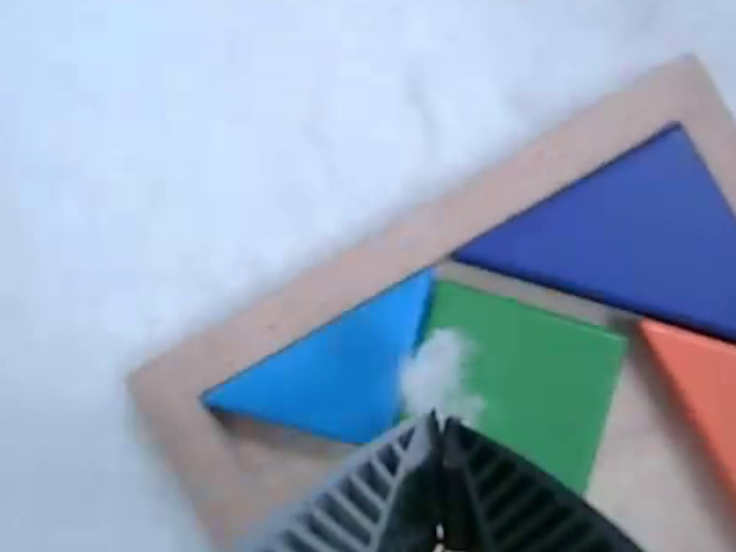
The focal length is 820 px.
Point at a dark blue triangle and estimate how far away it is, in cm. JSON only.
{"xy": [634, 242], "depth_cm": 14.4}
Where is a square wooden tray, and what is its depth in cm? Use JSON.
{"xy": [298, 304], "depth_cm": 14.4}
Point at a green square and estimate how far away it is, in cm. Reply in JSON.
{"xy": [534, 377], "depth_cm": 14.2}
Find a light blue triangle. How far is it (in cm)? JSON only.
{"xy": [333, 377], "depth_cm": 14.2}
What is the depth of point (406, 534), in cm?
10.6
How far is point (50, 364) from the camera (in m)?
0.152
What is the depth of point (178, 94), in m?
0.154
